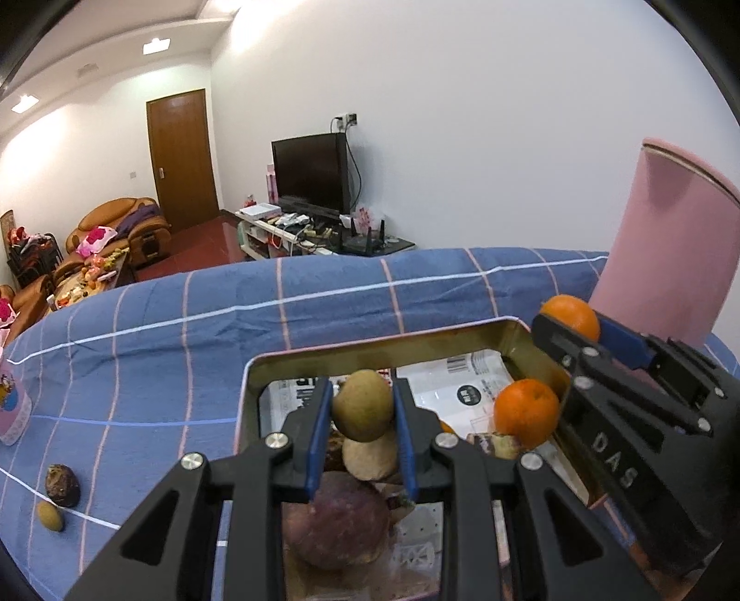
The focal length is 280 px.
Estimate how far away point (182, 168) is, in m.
2.99
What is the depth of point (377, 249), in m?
1.24
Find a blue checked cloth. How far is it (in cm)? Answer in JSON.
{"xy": [132, 376], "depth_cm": 18.9}
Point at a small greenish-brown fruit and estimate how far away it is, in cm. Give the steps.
Pixel: (363, 403)
Endpoints: (340, 389), (390, 425)
Size in pixels = √((390 − 340)² + (425 − 389)²) = 62 px
Real size ≈ 2.4 cm
Distance = focal length × real size / size in pixels = 280 × 2.4 / 62 = 10.8 cm
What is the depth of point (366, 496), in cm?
10.2
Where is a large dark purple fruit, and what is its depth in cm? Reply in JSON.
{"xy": [340, 530], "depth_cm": 8.7}
